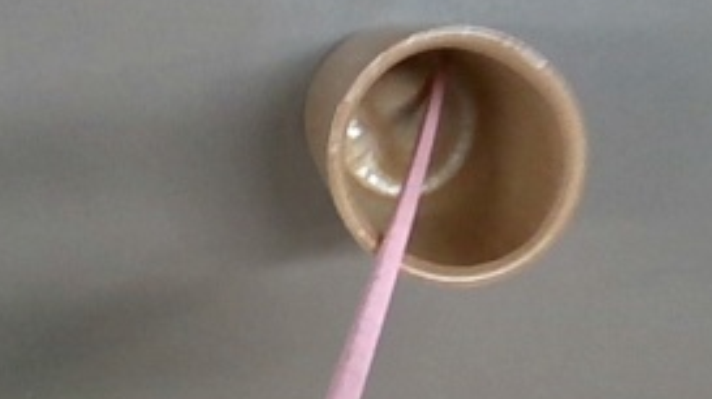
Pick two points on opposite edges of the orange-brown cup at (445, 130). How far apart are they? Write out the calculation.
True span ≈ 8.0 cm
Edge pixels: (445, 27), (445, 282)
Span in the image = 282 - 27 = 255 px
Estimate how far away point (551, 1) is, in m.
0.430
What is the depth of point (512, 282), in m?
0.439
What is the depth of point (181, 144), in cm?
42.1
